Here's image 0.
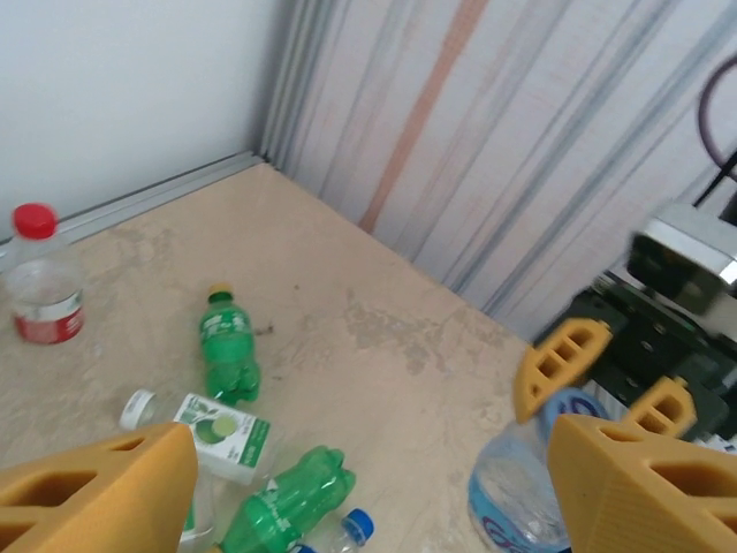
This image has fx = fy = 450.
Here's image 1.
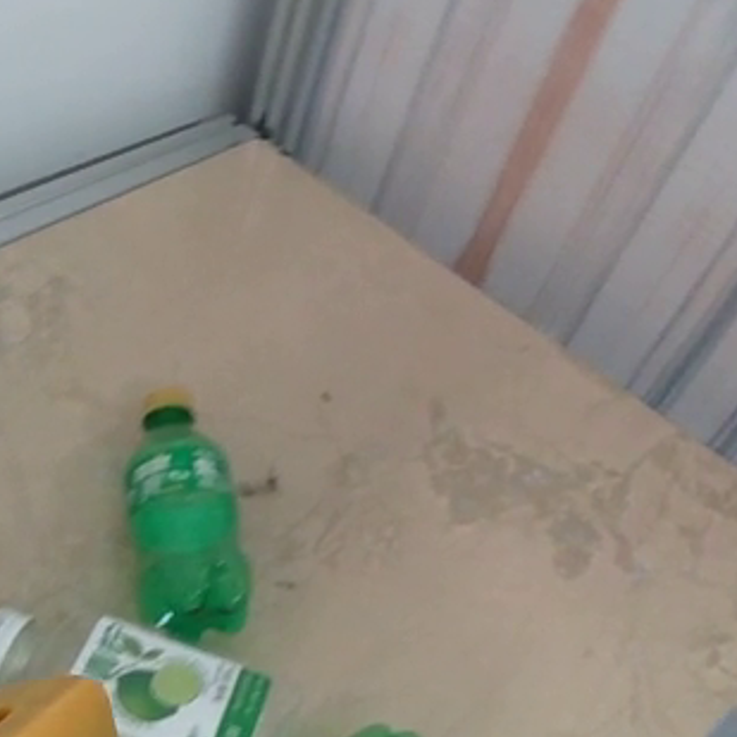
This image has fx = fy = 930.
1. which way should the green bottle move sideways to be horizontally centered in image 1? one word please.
Right
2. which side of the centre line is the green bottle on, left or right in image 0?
Left
